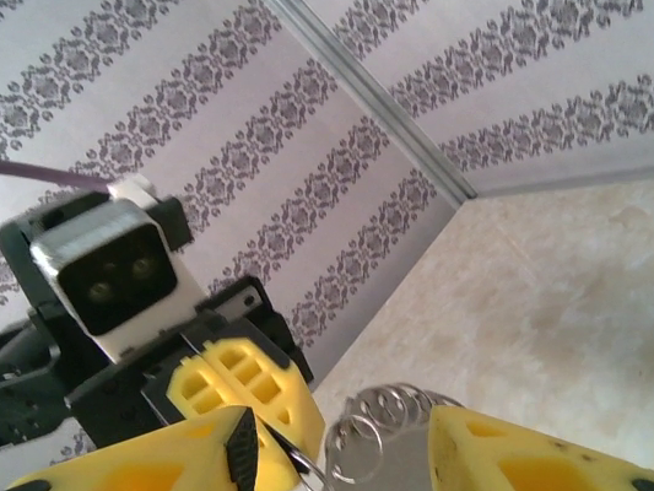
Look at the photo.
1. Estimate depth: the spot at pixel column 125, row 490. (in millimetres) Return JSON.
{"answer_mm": 72}
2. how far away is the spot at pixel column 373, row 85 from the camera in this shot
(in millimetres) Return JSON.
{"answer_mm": 838}
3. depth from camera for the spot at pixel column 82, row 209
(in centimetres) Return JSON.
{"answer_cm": 25.7}
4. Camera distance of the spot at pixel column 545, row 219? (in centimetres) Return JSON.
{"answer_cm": 62.9}
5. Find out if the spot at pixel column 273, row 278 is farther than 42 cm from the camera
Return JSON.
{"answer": true}
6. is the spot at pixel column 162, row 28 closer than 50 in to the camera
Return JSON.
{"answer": true}
